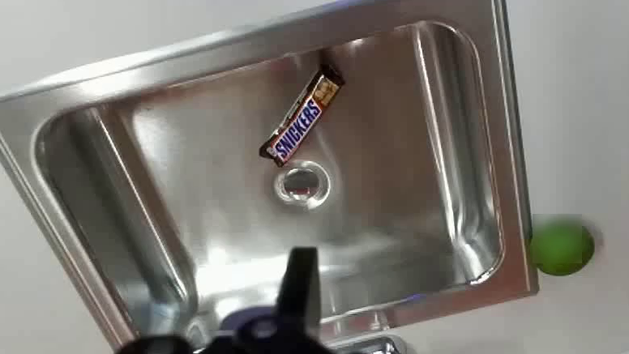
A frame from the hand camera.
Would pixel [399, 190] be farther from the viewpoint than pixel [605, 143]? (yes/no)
yes
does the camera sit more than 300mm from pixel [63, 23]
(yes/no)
yes
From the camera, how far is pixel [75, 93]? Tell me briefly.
The scene depth at pixel [75, 93] is 547mm.
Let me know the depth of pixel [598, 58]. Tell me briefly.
The camera is separated from pixel [598, 58] by 531mm.
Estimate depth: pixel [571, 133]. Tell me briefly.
Pixel [571, 133] sits 564mm from the camera.
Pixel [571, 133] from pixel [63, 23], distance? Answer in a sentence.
The direct distance between pixel [571, 133] and pixel [63, 23] works out to 472mm.
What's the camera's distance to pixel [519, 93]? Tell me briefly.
From the viewpoint of this photo, pixel [519, 93] is 549mm away.
